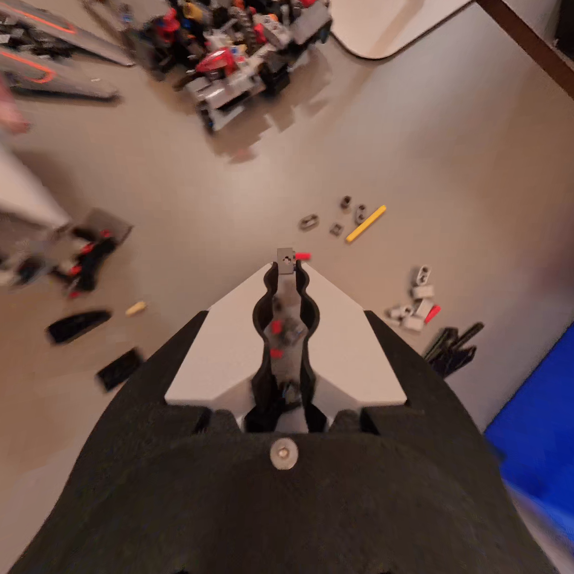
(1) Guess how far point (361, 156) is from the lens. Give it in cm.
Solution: I'd estimate 19.3 cm.
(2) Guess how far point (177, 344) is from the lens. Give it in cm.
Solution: I'd estimate 7.9 cm.
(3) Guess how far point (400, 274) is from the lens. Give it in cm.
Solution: I'd estimate 18.2 cm.
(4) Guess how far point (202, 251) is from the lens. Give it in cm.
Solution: I'd estimate 18.2 cm.
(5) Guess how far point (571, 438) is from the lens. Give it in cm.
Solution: I'd estimate 12.3 cm.
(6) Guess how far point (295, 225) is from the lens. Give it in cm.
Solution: I'd estimate 18.6 cm.
